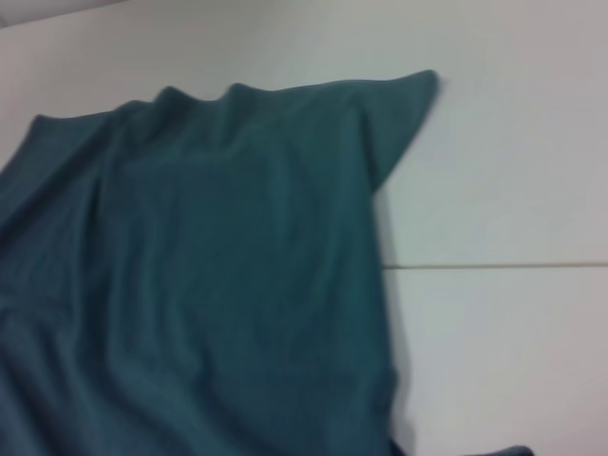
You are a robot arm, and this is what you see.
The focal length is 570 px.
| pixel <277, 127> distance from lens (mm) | 542 |
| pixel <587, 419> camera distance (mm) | 281 |
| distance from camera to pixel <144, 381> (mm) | 373 |
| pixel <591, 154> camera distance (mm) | 406 |
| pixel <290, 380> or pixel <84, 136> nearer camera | pixel <290, 380> |
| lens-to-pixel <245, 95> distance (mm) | 600 |
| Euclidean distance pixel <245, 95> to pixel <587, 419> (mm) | 442 |
